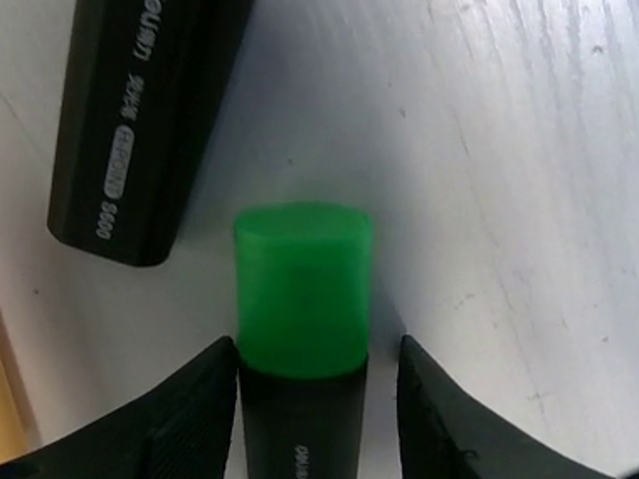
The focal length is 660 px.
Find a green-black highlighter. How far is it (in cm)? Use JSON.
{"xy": [301, 251], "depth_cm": 11.7}
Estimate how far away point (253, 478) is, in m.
0.152
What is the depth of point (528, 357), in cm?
15.0
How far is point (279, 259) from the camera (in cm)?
11.8
